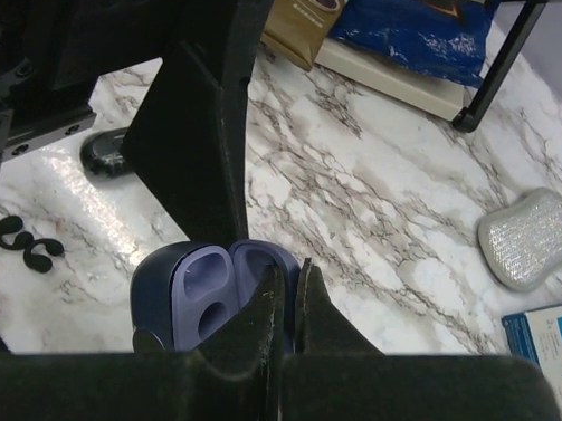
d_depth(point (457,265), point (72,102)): 28.1 centimetres.
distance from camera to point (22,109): 15.0 centimetres.
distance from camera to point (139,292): 13.9 centimetres.
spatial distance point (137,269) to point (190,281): 2.0 centimetres.
